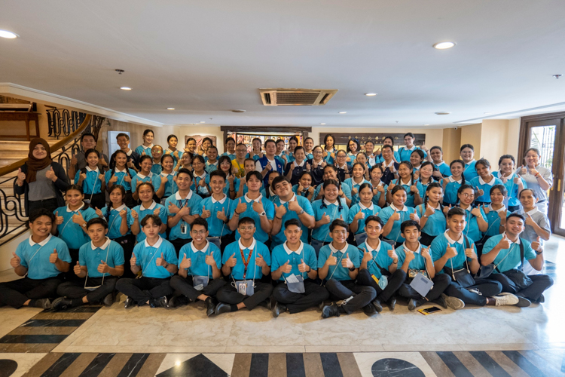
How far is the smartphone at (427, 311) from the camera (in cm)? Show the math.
Opposite edges: (419, 312), (439, 308)
Physical size across the line of sight ≈ 21.7 cm
Apparent size = sqrt((439 - 419)^2 + (312 - 308)^2) = 20 px
Focal length ≈ 320 px
Depth = focal length * physical size / apparent size = 320 * 21.7 / 20 = 347.2 cm
